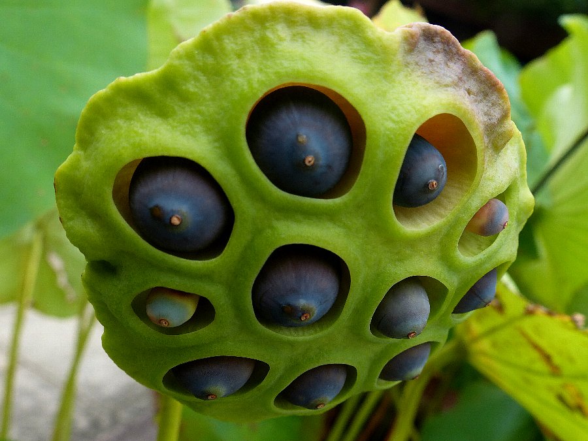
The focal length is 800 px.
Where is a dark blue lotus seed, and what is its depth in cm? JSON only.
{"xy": [300, 140], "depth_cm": 9.7}
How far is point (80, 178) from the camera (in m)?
0.103
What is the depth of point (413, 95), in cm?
10.0
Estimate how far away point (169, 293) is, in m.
0.107
